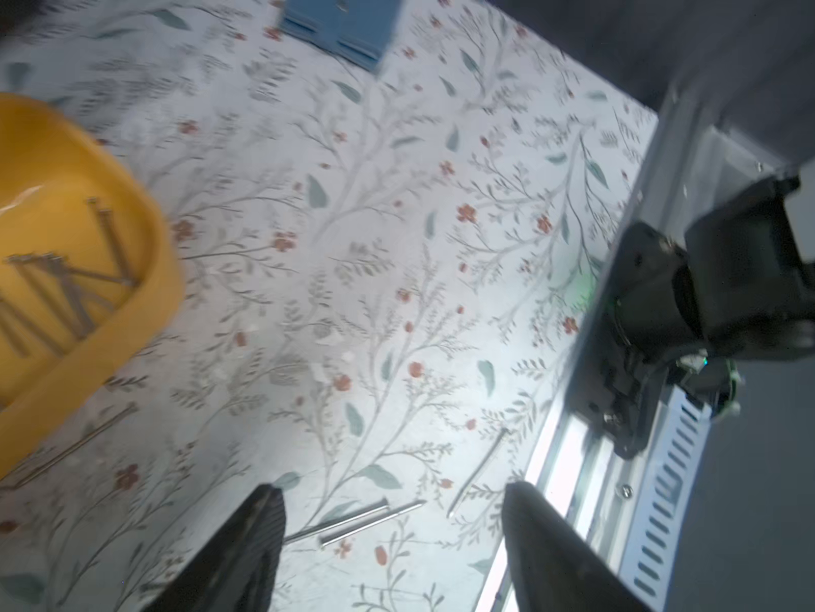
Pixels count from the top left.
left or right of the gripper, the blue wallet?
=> Left, no doubt.
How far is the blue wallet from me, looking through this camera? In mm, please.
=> Somewhere near 327 mm.
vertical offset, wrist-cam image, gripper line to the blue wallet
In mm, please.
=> Move 163 mm up.
